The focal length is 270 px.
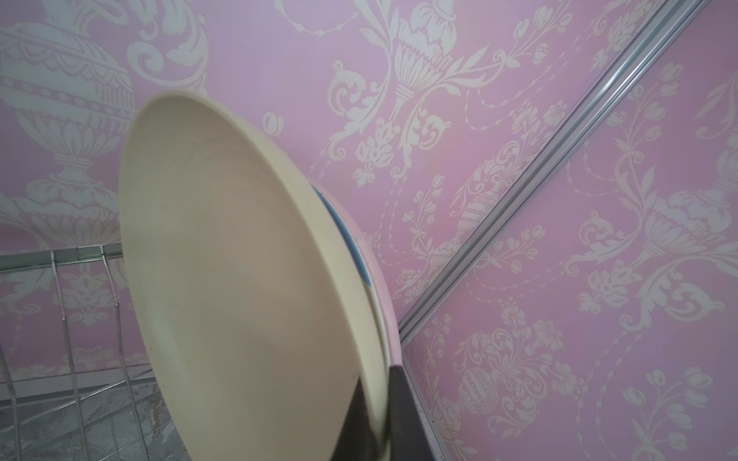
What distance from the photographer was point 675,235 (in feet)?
1.18

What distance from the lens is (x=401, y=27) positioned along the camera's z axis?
27.7 centimetres

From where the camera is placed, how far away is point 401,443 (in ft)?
0.21

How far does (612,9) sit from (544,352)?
1.637 ft

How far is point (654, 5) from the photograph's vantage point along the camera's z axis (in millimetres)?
364

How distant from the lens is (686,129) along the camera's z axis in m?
0.36

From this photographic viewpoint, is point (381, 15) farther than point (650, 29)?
No

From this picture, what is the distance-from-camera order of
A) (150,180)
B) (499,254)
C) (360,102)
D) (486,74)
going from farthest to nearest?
1. (499,254)
2. (486,74)
3. (360,102)
4. (150,180)

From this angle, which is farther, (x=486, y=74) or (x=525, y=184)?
(x=525, y=184)

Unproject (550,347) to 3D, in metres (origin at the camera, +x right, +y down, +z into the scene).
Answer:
(0.320, 0.193, 0.471)

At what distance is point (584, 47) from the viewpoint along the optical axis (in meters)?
0.37

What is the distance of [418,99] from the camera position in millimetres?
336

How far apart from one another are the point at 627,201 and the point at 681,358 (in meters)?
0.21

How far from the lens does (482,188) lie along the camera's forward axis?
0.49m

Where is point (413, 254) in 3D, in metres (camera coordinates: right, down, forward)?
(0.092, 0.046, 0.555)

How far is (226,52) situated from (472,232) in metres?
0.51

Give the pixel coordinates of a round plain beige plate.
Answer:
[240, 284]

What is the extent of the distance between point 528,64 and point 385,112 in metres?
0.21
